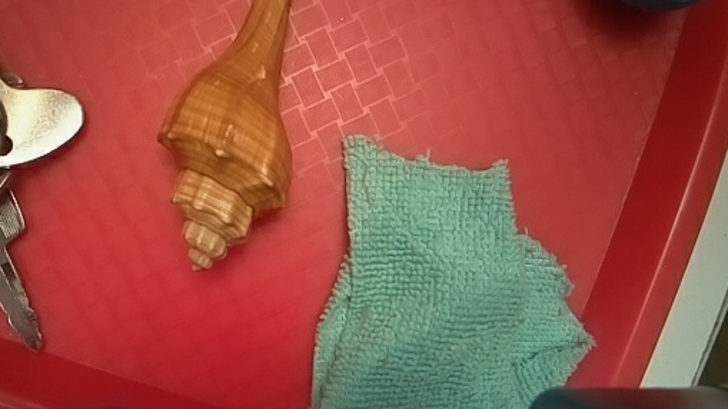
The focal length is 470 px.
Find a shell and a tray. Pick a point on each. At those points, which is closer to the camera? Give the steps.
Shell: pixel (222, 129), depth ~ 10.3 cm
Tray: pixel (471, 40), depth ~ 13.6 cm
Compare the depths: 10.3 < 13.6
Closer to the camera: shell
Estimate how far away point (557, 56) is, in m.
0.14
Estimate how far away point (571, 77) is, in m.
0.14
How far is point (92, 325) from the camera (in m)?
0.14
